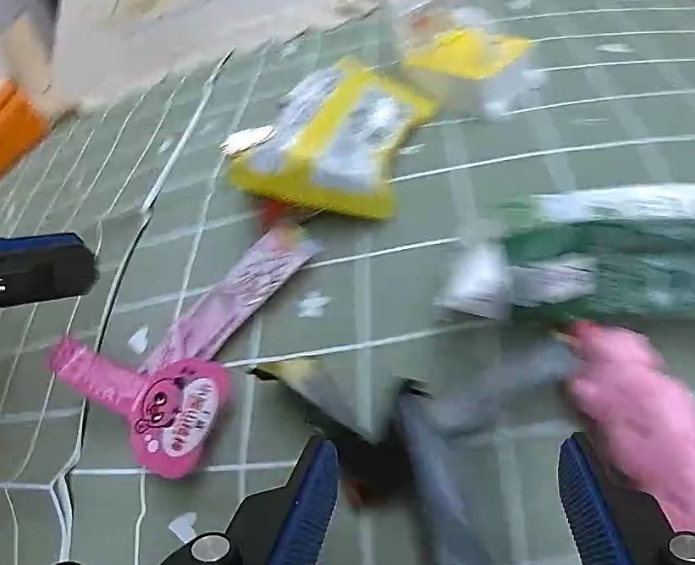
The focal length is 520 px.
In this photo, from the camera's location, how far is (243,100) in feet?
1.287

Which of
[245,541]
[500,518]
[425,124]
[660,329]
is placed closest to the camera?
[245,541]

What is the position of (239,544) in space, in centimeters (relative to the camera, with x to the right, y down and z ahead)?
(-2.0, 4.4, 8.0)

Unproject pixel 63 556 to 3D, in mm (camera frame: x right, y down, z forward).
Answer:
(-138, 120, 191)

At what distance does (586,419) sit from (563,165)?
0.138 metres

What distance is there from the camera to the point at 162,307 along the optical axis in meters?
0.268

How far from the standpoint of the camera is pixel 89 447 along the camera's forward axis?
22.5 cm

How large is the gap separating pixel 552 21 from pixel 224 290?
1.033 ft

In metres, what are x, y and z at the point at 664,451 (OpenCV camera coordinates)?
(0.090, 0.049, 0.125)

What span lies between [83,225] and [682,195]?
0.376m

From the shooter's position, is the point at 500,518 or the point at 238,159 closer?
the point at 500,518

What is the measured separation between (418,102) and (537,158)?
0.086m

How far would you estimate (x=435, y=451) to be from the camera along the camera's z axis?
0.500 ft

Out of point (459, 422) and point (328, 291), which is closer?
point (459, 422)

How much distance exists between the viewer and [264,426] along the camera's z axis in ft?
0.667

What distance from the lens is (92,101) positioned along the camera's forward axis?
1.686 feet

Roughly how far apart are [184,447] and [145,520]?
4.2 cm

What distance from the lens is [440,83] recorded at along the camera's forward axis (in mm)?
291

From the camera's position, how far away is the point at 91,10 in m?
0.488

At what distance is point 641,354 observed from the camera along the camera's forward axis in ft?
0.473

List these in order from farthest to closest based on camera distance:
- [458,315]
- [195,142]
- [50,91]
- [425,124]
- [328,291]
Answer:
[50,91], [195,142], [425,124], [328,291], [458,315]

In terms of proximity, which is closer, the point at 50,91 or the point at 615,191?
the point at 615,191

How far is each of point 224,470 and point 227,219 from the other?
0.150m
